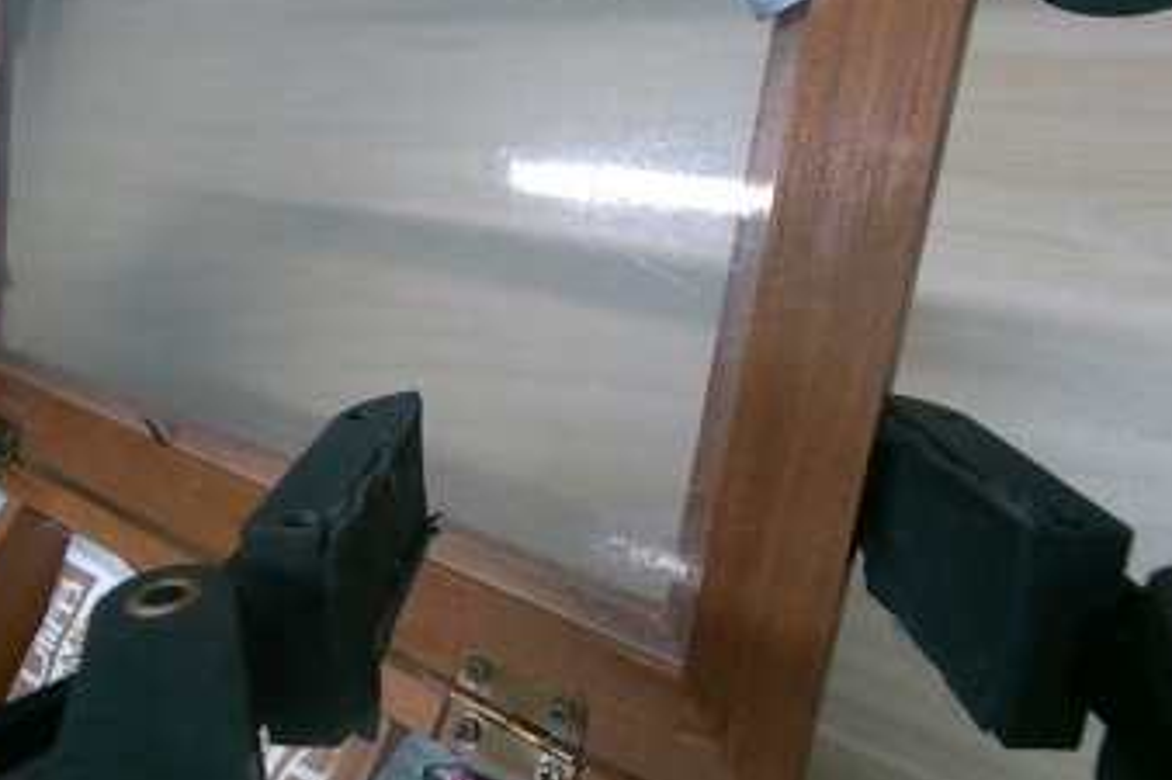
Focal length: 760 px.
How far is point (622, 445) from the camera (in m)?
0.190
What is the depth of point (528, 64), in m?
0.269
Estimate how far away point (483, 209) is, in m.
0.244
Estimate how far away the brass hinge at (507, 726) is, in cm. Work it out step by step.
True span ≈ 2.3 cm
Edges: (448, 699), (577, 759)
Span in pixels = √((577 - 448)² + (759 - 699)²) = 142 px
Depth = focal length × true span / span in pixels = 760 × 2.3 / 142 = 12.3 cm
